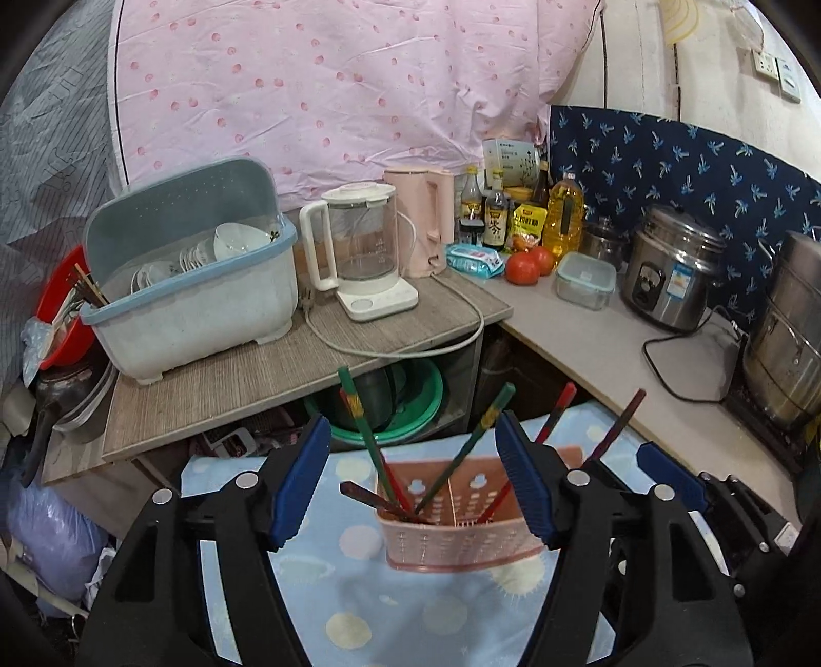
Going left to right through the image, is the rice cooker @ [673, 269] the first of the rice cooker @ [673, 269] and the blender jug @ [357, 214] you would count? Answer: No
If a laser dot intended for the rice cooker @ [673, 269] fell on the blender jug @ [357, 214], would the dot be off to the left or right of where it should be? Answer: Left
